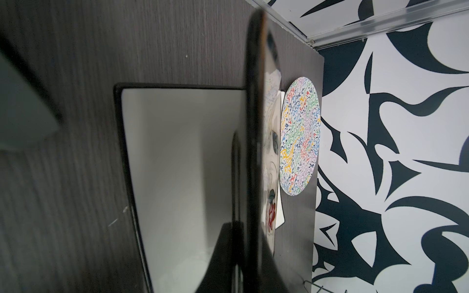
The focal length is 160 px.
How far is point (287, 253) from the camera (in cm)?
41.0
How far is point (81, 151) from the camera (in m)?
0.114
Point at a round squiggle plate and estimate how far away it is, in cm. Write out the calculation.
Pixel: (300, 110)
Endpoints: (297, 194), (302, 77)
Size in pixels = √((302 - 297)² + (194 - 77)²) = 117 px
Actual size ≈ 25.2 cm
Distance from the camera = focal length × actual size / size in pixels = 160 × 25.2 / 117 = 34.5 cm
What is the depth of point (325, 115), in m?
0.543
